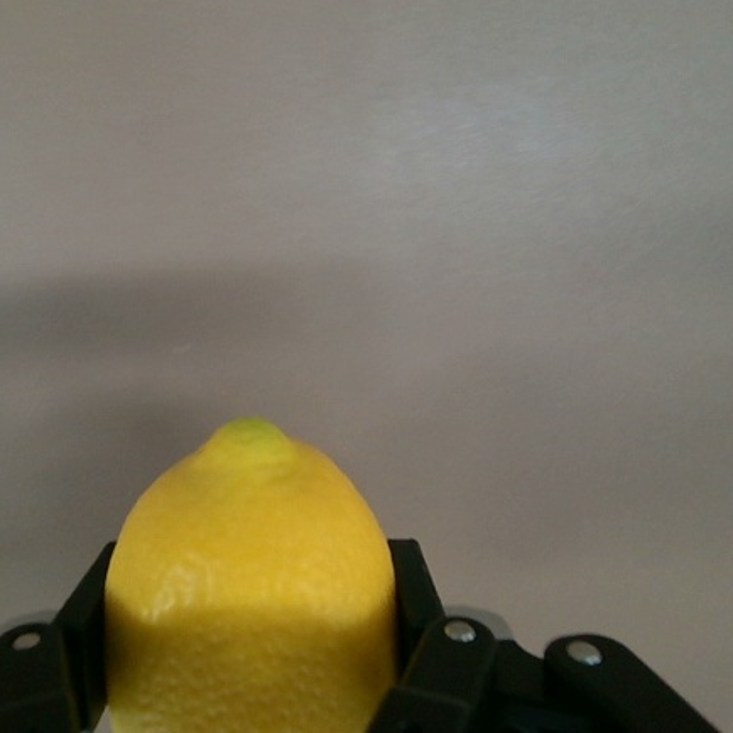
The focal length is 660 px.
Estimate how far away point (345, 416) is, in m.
0.254
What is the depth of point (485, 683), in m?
0.099
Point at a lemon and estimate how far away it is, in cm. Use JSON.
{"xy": [250, 585], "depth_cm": 11.9}
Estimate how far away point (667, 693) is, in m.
0.095
